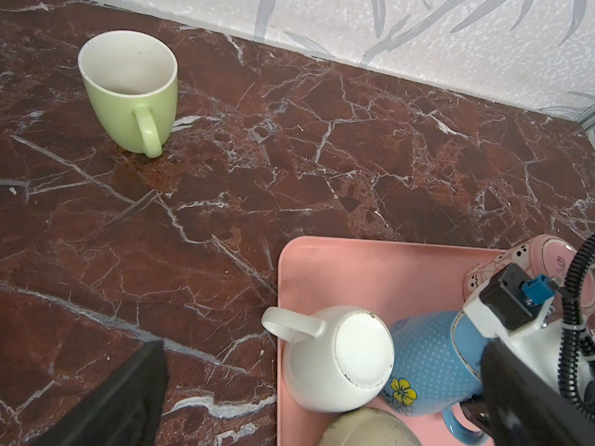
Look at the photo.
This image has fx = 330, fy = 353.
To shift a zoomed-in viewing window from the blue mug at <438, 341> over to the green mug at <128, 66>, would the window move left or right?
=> left
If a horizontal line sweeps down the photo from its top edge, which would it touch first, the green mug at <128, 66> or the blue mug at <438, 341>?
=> the green mug
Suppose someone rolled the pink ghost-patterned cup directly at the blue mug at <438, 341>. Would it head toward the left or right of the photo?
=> left
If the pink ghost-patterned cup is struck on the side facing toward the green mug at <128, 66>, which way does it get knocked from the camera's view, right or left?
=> right
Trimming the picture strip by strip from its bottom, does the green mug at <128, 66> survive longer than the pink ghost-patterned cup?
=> yes
